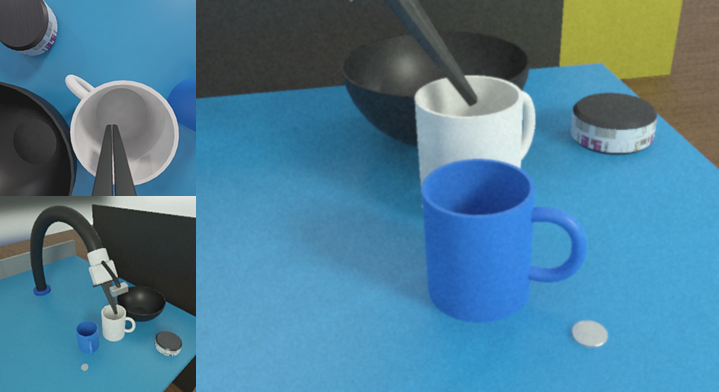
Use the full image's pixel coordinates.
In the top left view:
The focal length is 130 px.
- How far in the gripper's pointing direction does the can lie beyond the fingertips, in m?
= 0.124
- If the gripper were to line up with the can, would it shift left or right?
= left
